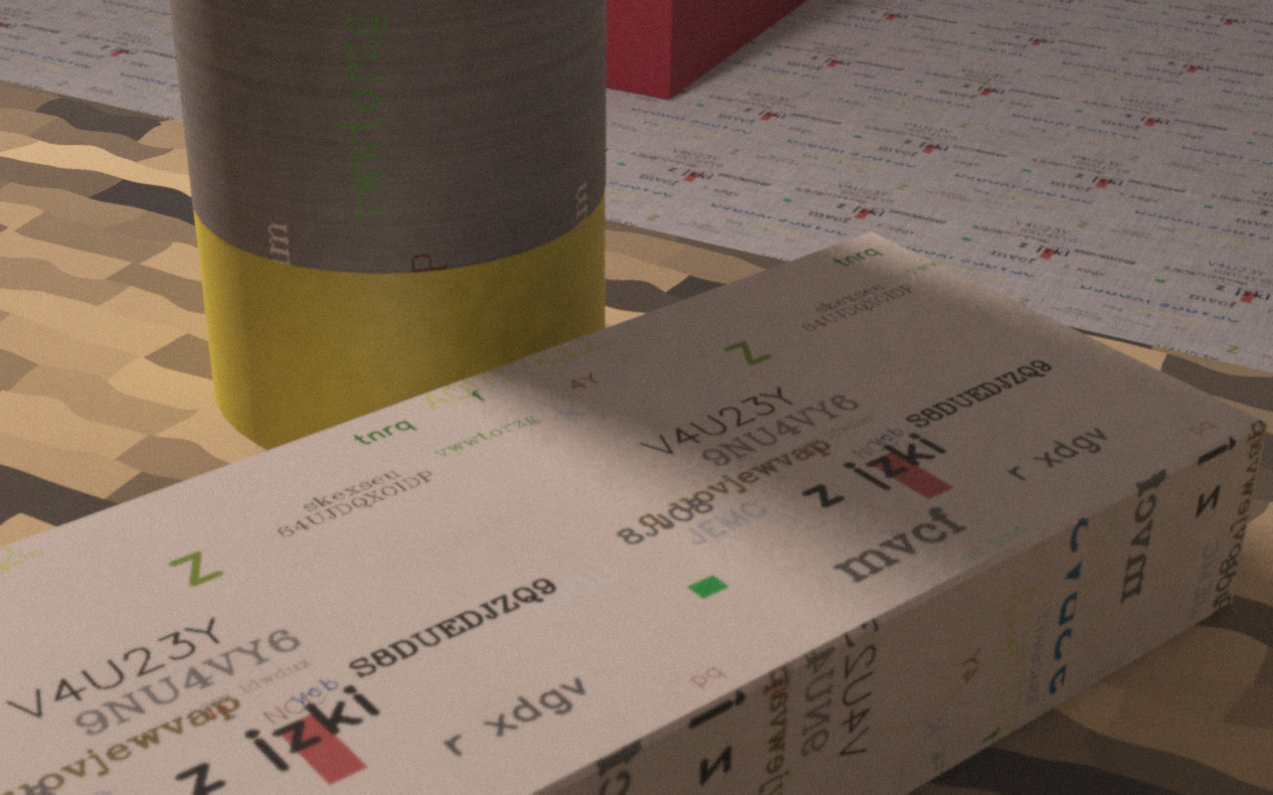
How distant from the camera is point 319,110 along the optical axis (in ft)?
1.037

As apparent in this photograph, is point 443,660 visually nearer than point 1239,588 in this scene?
Yes

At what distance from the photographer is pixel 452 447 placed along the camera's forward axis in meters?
0.291

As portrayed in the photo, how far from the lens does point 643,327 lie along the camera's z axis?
1.064 ft

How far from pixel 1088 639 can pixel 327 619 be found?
114 mm

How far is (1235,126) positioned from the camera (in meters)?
2.231

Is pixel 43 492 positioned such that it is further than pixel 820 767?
Yes

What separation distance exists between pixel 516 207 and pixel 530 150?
0.010 m

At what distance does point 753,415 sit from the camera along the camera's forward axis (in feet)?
0.983

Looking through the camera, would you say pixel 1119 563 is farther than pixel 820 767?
Yes

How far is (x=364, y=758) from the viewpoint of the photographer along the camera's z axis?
0.230 metres

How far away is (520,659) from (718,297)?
104 mm

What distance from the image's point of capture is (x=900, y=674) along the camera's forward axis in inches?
10.36

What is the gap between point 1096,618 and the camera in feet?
0.955

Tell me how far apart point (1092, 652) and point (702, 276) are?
0.495 feet

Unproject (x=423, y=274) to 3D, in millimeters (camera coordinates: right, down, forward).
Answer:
(-36, -21, 331)

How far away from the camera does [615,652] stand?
0.815ft

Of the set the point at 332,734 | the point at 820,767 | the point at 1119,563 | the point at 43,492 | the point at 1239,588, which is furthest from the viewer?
the point at 43,492

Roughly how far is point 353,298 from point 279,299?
0.047 ft

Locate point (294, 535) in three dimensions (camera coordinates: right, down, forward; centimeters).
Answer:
(-4.7, 1.9, 27.0)

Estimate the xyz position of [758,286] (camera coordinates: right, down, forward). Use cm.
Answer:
(2.1, -1.9, 33.8)

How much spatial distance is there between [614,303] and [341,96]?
0.352ft

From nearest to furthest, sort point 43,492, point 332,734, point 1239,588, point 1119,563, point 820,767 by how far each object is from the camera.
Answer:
1. point 332,734
2. point 820,767
3. point 1119,563
4. point 1239,588
5. point 43,492
